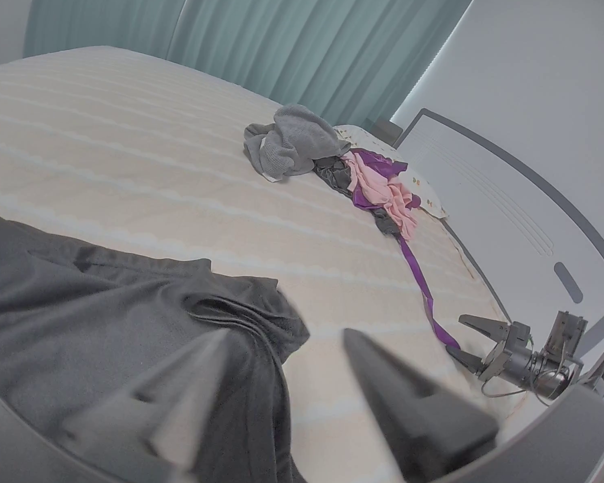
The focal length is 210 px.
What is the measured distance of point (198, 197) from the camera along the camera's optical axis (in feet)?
0.802

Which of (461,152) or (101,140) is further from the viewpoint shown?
(461,152)

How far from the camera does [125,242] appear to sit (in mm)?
156

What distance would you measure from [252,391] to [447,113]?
4.962 feet

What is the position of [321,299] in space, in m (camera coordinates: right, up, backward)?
(0.023, -0.067, -0.241)

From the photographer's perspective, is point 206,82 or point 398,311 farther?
point 206,82

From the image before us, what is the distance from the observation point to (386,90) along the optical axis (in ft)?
4.338

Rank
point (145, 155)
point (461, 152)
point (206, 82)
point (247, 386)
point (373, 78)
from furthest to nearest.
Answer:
point (373, 78) → point (461, 152) → point (206, 82) → point (145, 155) → point (247, 386)

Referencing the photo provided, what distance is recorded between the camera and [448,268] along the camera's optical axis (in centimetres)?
54.9

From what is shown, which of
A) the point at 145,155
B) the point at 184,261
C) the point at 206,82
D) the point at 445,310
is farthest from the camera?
the point at 206,82

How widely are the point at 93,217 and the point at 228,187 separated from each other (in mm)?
180

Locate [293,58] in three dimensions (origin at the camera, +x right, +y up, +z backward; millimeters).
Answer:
(-35, 1227, -1112)

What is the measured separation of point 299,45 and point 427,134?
100.4 centimetres

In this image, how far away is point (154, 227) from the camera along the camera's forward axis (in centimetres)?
18.4

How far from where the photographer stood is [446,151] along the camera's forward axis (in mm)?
936

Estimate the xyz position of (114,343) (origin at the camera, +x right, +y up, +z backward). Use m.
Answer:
(-0.122, -0.070, -0.100)

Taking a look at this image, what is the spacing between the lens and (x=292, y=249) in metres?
0.273

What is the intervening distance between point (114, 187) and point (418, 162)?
1.327 m

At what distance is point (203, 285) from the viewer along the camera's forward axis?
16.3cm

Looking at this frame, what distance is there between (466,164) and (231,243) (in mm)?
1119

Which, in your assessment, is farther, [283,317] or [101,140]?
[101,140]

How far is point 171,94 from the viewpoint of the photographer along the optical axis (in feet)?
1.424

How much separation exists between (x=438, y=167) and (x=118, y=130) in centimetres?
127.2
